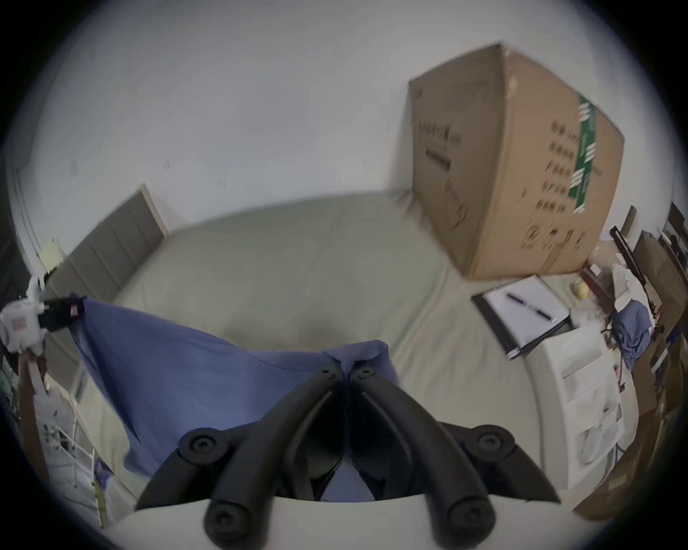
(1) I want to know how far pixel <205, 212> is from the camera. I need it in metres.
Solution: Roughly 0.956 meters.
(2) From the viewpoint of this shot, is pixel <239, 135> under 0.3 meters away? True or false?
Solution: False.
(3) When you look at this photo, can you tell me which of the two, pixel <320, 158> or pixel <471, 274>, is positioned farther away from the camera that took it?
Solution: Pixel <320, 158> sits farther back.
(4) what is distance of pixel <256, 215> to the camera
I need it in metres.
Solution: Looks like 0.858 meters.
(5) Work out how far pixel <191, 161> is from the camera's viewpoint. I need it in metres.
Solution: That's 0.751 meters.
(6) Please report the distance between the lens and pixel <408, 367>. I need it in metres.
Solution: 0.312 meters, roughly.
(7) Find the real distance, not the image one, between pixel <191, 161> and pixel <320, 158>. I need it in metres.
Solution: Looks like 0.689 meters.
